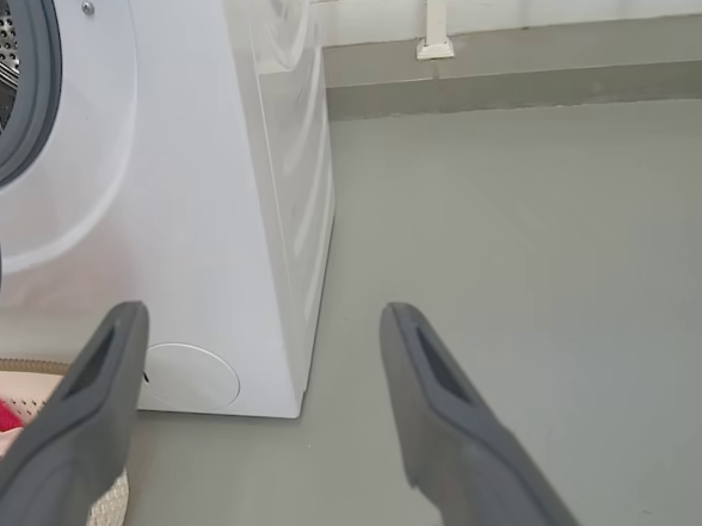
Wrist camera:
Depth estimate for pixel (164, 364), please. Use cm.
~53.2 centimeters
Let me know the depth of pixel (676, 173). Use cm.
~88.6 centimeters
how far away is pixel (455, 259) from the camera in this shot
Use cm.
~77.3 centimeters
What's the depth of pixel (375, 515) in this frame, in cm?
~51.5 centimeters
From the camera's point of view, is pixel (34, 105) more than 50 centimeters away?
no
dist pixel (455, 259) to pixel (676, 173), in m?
~0.360 meters
